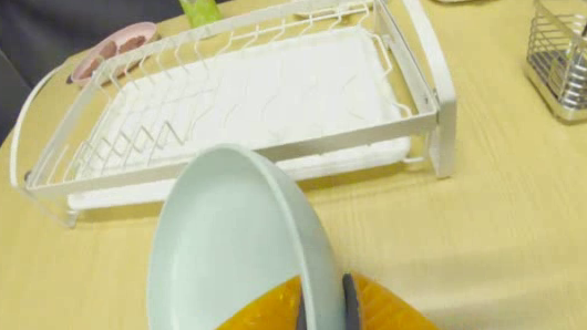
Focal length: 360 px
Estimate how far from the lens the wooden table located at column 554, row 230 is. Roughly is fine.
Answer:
0.21 m
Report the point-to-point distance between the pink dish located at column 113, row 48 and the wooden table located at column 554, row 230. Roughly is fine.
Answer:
0.81 m
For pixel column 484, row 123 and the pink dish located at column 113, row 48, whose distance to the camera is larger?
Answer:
the pink dish located at column 113, row 48
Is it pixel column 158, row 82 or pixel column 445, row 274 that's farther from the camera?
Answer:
pixel column 158, row 82
